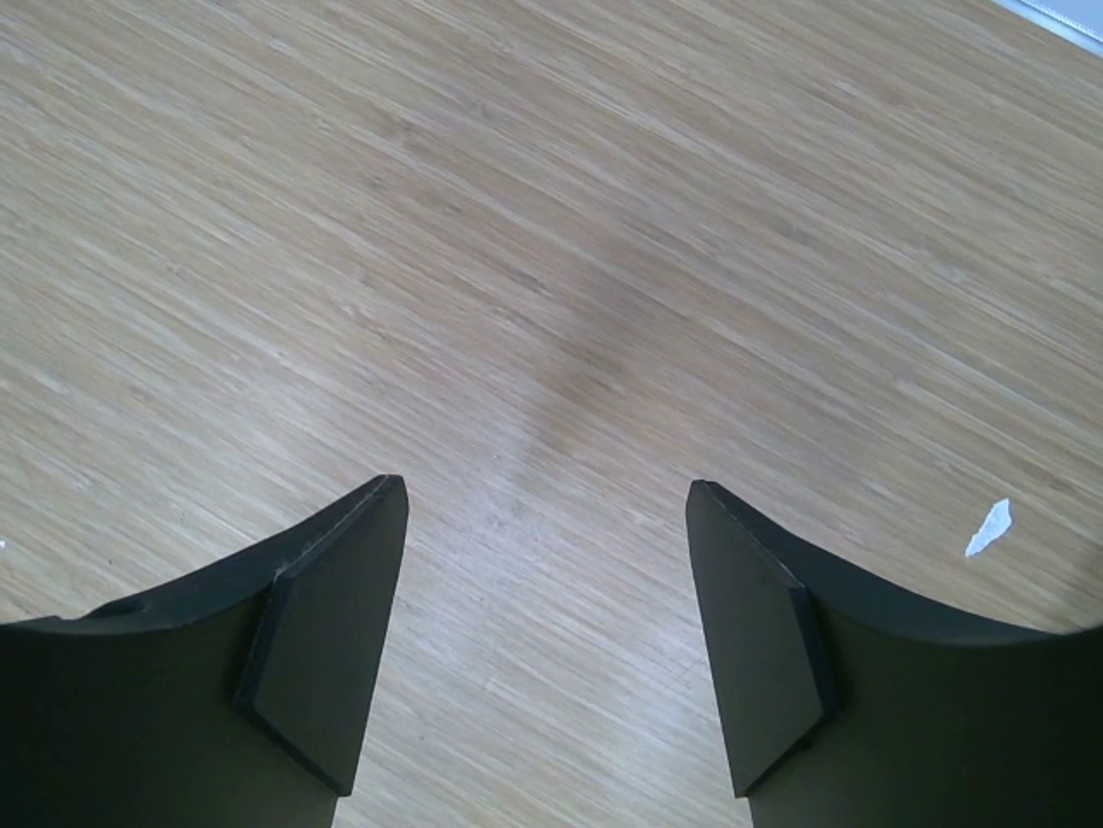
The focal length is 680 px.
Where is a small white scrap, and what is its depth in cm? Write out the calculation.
Location: (997, 521)
Edges: (978, 552), (1009, 505)
Apparent span = sqrt((1009 - 978)^2 + (552 - 505)^2) = 56 px
Real span ≈ 2.4 cm
Depth = focal length * real span / apparent span = 680 * 2.4 / 56 = 29.1 cm
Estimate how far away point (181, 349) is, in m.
0.317
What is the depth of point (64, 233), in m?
0.319
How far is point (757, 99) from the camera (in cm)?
28.8
